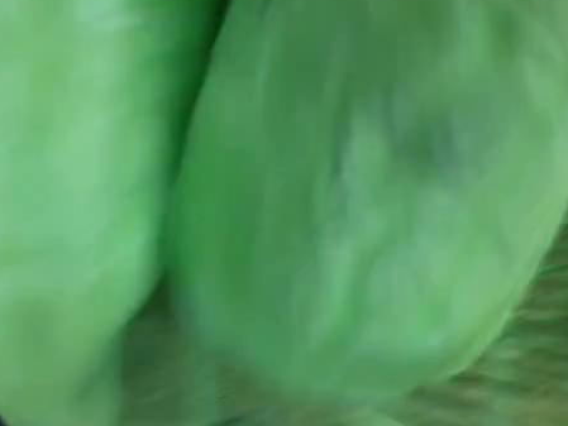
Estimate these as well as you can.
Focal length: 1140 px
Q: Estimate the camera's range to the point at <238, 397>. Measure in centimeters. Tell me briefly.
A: The point at <238, 397> lies at roughly 17.4 centimeters from the camera.
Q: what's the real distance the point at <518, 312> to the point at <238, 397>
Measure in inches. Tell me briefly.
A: The real-world distance between the point at <518, 312> and the point at <238, 397> is approximately 1.7 inches.
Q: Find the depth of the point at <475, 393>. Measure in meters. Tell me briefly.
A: The range from the camera to the point at <475, 393> is 0.174 meters.
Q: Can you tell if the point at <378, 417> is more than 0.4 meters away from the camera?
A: No.
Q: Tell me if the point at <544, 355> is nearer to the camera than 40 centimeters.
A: Yes.
